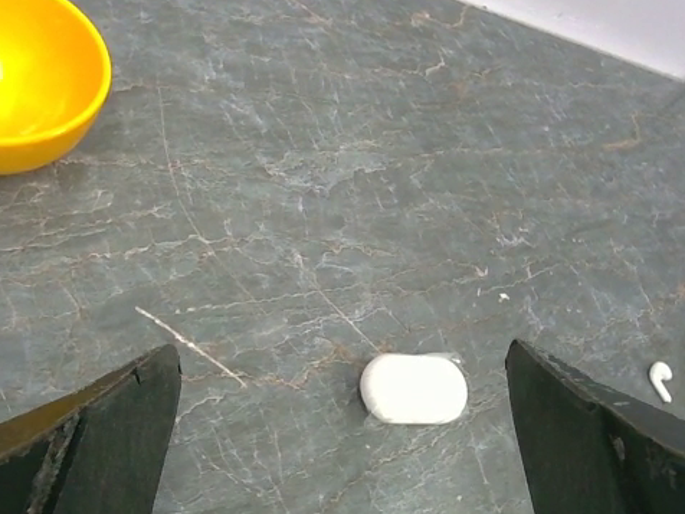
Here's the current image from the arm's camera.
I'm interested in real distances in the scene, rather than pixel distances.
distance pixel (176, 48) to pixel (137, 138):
0.089 m
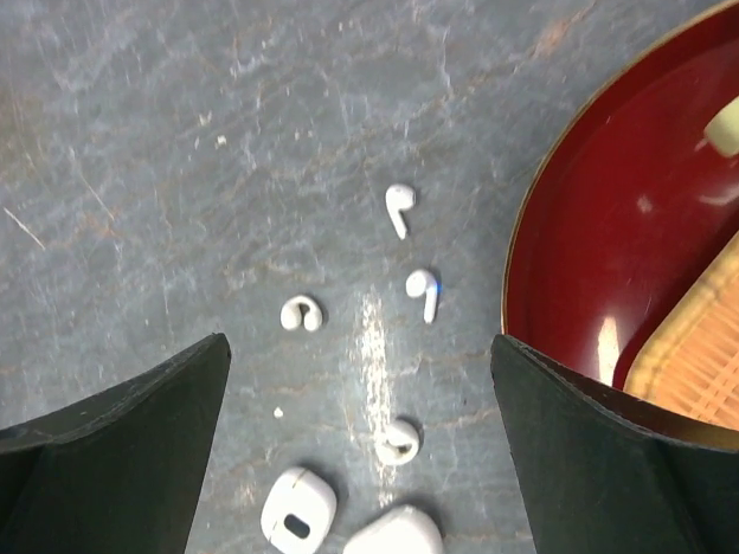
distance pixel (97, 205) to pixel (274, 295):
0.191 m
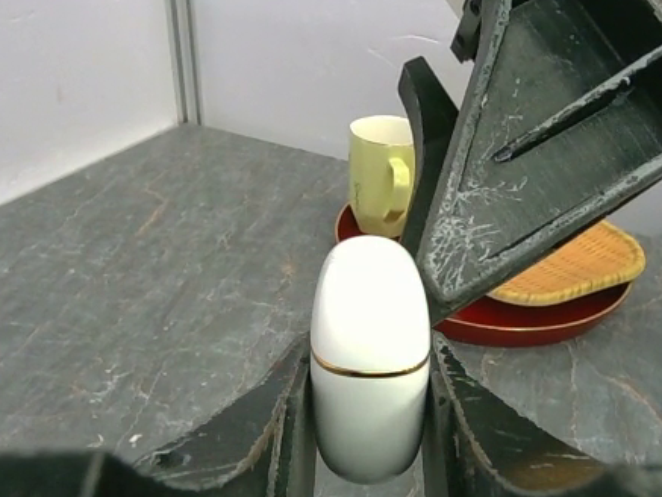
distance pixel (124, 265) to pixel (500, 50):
0.506 m
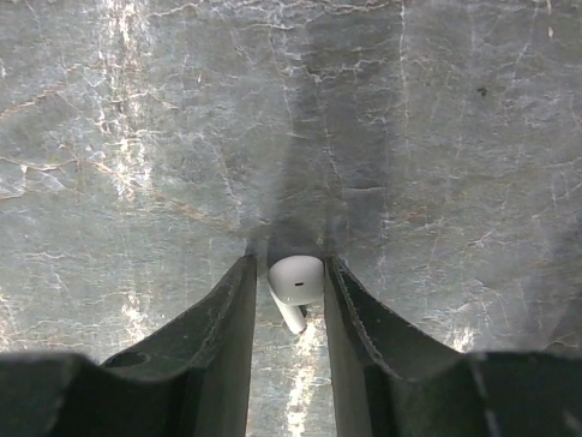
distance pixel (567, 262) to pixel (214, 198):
0.114 m
